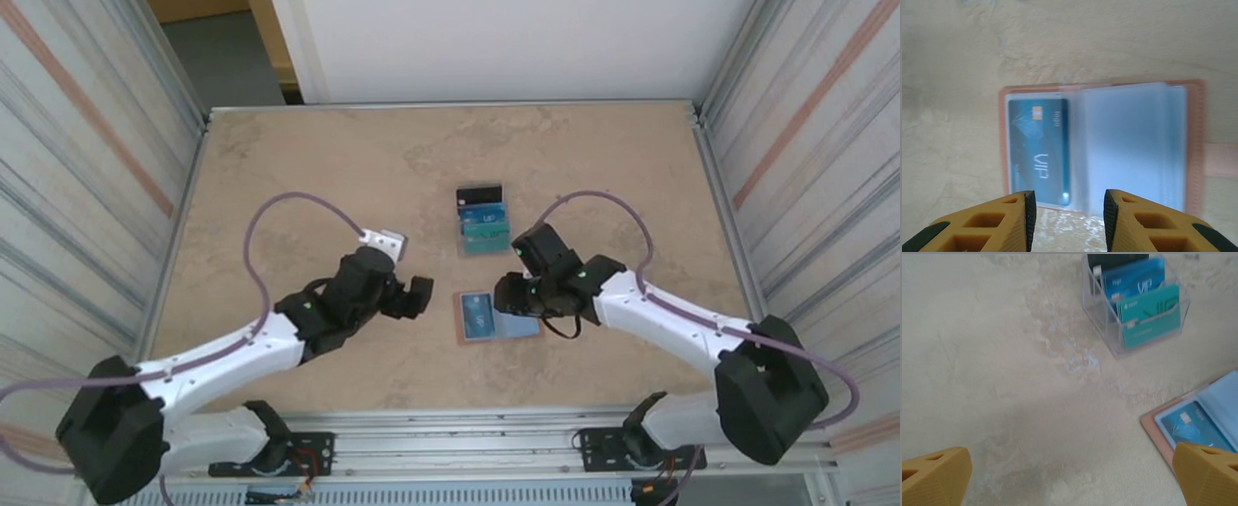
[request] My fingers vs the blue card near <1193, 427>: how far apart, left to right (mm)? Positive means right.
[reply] 132
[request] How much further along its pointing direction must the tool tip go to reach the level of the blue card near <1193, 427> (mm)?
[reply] 102
